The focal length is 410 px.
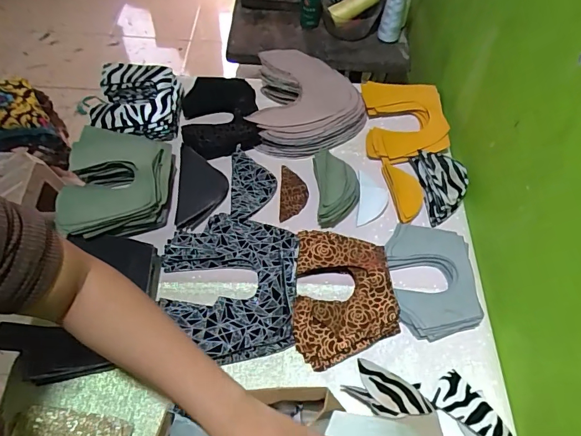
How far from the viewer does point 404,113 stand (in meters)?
0.76

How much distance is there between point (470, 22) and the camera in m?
0.71

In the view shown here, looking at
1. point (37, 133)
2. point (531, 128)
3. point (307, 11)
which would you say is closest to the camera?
point (531, 128)

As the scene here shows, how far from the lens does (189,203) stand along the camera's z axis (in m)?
0.61

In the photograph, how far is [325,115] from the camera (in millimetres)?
693

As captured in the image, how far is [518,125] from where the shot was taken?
525 millimetres

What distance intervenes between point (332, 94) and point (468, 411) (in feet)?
1.71

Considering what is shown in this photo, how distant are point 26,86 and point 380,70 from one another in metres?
1.20

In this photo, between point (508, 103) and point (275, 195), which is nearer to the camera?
point (508, 103)

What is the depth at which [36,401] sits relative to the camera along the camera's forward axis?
48.4 cm

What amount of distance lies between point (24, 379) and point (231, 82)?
21.88 inches

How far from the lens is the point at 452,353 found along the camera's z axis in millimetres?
539

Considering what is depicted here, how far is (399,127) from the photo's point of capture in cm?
76.9

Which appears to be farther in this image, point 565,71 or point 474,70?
point 474,70

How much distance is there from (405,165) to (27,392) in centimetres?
62.2

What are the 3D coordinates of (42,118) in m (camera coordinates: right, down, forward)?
(-0.775, -0.309, 1.292)

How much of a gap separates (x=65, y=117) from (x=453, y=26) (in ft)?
5.19

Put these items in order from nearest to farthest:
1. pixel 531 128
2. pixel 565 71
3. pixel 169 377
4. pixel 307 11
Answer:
1. pixel 169 377
2. pixel 565 71
3. pixel 531 128
4. pixel 307 11

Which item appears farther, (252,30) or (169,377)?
(252,30)

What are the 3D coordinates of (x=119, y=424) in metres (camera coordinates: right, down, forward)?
(-0.198, 0.239, 0.479)

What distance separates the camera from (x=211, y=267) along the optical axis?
1.944 ft

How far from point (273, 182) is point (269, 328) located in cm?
24.9

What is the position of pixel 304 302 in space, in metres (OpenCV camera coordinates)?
(0.018, 0.110, 0.540)
